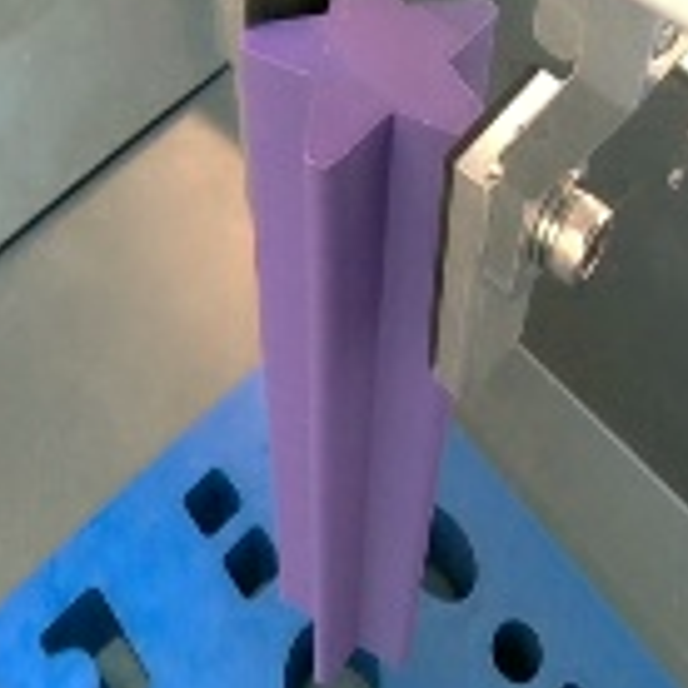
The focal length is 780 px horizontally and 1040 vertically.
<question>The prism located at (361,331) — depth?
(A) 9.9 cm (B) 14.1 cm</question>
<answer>B</answer>
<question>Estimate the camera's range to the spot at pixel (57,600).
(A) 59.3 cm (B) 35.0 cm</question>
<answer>B</answer>
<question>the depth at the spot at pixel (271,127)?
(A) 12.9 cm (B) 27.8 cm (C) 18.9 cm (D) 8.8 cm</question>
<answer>A</answer>
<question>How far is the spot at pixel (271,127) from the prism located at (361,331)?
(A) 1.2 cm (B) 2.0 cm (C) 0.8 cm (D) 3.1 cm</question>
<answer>D</answer>
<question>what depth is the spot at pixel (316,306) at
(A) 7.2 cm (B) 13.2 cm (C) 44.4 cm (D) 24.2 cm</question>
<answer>B</answer>
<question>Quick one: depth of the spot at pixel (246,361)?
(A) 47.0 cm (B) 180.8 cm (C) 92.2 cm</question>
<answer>A</answer>
